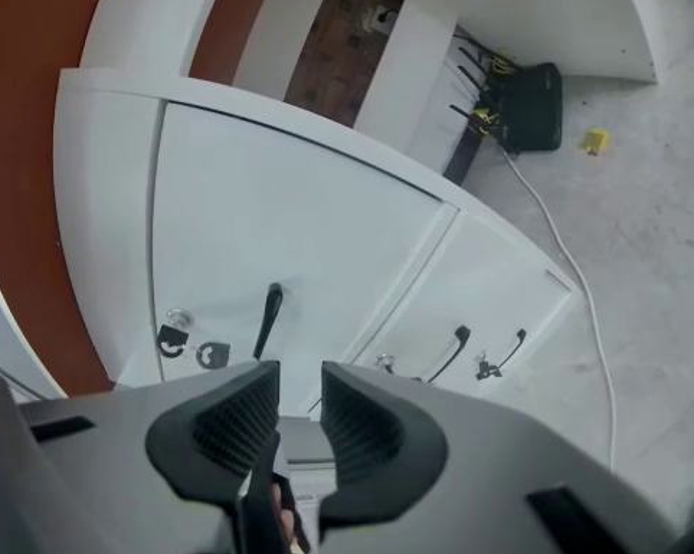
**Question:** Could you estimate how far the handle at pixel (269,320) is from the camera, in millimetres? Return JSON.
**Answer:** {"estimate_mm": 137}

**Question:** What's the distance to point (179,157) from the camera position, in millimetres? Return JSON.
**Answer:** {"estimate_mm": 82}

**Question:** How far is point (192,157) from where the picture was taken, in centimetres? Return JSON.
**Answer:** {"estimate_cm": 8.5}

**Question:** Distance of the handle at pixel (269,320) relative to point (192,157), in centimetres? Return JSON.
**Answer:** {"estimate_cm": 10.9}

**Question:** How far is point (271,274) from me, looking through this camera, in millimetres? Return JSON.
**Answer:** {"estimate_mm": 137}

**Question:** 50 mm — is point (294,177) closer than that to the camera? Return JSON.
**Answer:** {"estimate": false}

